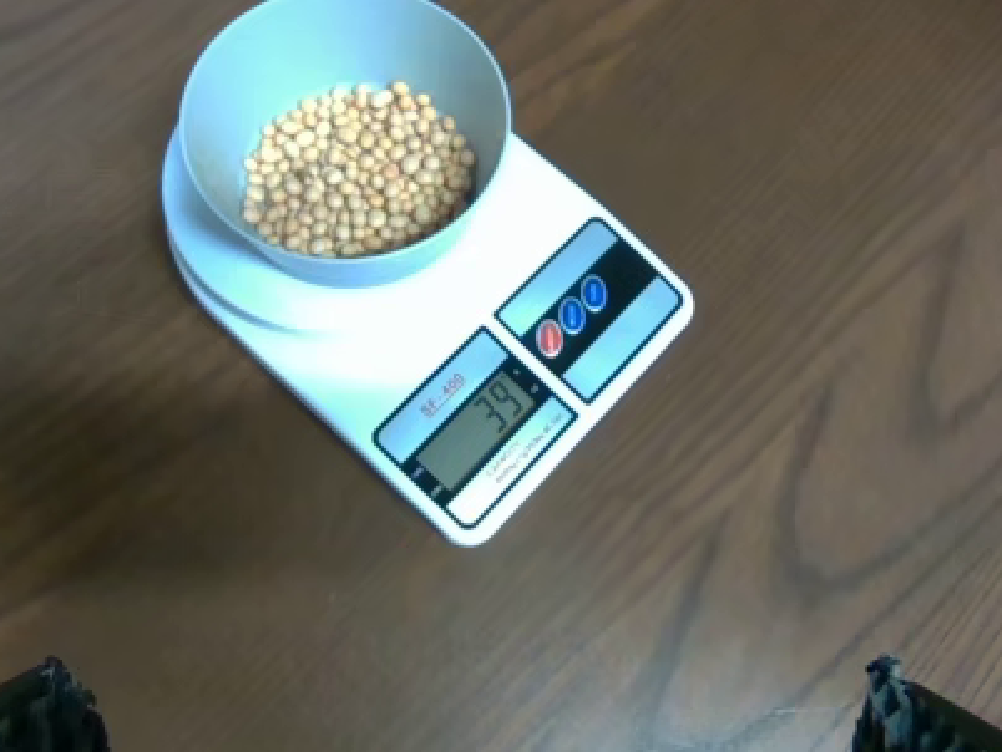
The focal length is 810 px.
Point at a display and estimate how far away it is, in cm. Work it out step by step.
Location: (502, 404)
Endpoints: (433, 474), (519, 388)
Span in pixels = √((519 - 433)² + (474 - 388)²) = 122 px
Actual span ≈ 5.1 cm
Distance from the camera = focal length × actual span / span in pixels = 810 × 5.1 / 122 = 33.9 cm
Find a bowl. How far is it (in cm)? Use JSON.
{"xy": [317, 41], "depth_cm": 32.3}
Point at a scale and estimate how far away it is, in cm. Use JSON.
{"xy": [462, 367], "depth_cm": 33.6}
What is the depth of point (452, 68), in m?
0.32
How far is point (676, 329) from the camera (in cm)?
35.4
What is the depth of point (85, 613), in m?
0.32
